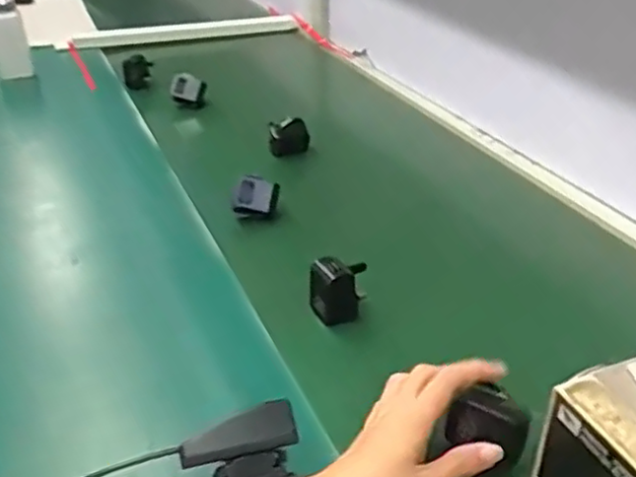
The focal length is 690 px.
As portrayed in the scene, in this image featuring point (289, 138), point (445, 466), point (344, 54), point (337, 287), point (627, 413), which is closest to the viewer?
point (627, 413)

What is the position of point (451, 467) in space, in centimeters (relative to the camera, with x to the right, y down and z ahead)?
(8.1, 13.9, 42.0)

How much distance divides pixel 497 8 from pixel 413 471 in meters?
1.184

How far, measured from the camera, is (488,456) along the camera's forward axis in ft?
1.397

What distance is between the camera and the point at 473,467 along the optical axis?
0.423 metres

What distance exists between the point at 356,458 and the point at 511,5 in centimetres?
119.8

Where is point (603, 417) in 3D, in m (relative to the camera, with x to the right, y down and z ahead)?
(0.089, 0.056, 0.215)

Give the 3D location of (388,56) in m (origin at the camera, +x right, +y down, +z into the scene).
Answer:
(0.135, -0.350, 1.331)

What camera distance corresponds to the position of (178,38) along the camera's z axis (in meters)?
1.402

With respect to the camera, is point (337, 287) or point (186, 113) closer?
point (337, 287)

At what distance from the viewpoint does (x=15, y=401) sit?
1.633 m

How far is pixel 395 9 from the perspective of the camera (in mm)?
1253

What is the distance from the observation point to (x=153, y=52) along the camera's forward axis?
1.424 metres

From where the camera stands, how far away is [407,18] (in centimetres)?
127.8

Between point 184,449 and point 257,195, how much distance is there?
377 millimetres

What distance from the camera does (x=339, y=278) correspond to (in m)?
0.583

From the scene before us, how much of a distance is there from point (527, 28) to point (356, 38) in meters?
0.398

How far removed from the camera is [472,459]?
42.4cm

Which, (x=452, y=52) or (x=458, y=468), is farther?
(x=452, y=52)

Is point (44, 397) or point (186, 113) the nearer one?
point (186, 113)

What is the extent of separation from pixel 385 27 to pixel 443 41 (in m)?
0.143

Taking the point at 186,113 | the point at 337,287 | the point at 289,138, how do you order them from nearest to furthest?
1. the point at 337,287
2. the point at 289,138
3. the point at 186,113

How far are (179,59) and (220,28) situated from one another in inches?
4.85
